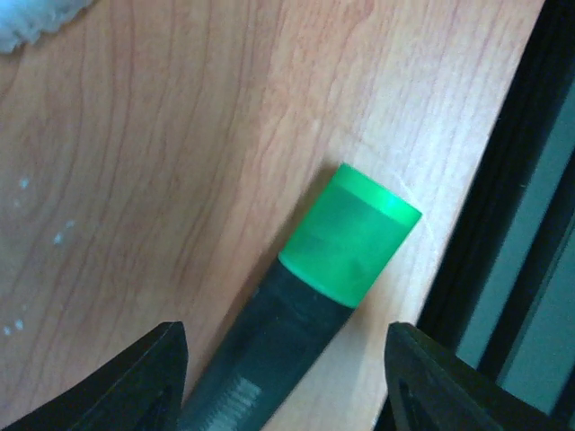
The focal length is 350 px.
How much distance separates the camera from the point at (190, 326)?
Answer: 11.5 cm
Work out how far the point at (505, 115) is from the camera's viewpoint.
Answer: 10.5 cm
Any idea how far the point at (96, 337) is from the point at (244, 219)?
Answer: 6.4 cm
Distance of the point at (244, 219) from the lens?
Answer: 10.9 cm
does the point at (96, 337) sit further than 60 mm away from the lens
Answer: Yes
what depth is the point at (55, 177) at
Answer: 10.8 cm
